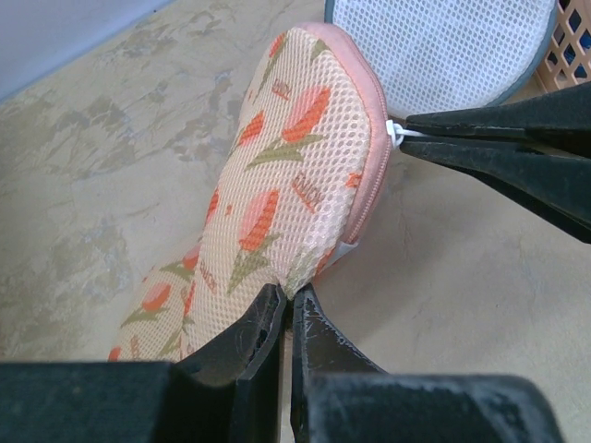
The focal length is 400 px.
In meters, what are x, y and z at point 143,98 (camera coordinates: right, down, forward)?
(-0.163, -0.133, 0.434)

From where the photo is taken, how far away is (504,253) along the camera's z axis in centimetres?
30.5

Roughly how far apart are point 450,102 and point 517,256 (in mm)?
130

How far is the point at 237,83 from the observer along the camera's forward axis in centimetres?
41.6

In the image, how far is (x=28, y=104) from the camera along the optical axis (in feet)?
1.526

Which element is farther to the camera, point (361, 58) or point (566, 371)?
point (566, 371)

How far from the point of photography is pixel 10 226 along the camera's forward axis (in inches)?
16.05

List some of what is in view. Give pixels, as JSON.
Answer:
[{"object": "pink zip", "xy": [376, 185]}]

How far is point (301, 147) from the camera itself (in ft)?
0.492

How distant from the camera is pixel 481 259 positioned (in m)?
0.307

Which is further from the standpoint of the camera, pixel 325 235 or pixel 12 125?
pixel 12 125

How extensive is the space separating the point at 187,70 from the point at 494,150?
0.396m

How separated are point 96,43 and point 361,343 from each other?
45.5 centimetres

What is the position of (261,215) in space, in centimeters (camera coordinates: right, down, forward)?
(-1.3, -0.2, 15.8)

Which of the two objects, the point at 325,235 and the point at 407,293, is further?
the point at 407,293

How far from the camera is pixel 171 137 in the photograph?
40.9 cm

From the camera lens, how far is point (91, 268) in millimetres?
373

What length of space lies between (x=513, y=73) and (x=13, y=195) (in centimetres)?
48.0
